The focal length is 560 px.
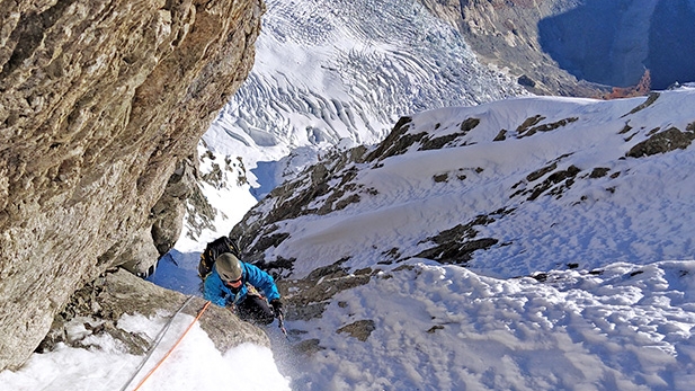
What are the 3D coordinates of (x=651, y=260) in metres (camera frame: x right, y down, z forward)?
(6.39, 1.42, 12.48)

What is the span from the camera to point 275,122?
53.6 metres

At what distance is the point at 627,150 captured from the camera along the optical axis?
61.0 ft

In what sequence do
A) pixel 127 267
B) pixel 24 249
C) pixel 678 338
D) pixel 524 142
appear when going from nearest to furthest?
pixel 24 249
pixel 678 338
pixel 127 267
pixel 524 142

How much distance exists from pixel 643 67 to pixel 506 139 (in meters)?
70.1

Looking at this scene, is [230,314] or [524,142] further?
[524,142]

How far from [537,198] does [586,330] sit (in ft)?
36.7

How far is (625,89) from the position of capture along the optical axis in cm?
7837

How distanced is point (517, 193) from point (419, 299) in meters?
10.6

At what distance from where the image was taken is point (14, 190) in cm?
439

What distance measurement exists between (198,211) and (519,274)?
55.4 ft

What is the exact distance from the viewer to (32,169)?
4.41 meters

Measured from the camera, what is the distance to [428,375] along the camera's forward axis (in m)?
7.41

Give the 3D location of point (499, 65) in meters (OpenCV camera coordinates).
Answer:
(19.80, -16.92, 77.89)

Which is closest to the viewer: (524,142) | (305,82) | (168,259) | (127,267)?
(127,267)

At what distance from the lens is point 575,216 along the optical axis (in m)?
15.9

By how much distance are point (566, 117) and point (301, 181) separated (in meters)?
13.8

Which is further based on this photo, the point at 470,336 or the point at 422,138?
the point at 422,138

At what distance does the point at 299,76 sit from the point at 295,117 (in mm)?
6053

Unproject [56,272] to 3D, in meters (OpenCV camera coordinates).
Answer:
(-3.43, 0.90, 6.25)

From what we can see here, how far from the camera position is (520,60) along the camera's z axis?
82.3 metres

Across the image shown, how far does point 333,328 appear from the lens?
9.42 meters

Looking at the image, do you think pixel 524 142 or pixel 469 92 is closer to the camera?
pixel 524 142
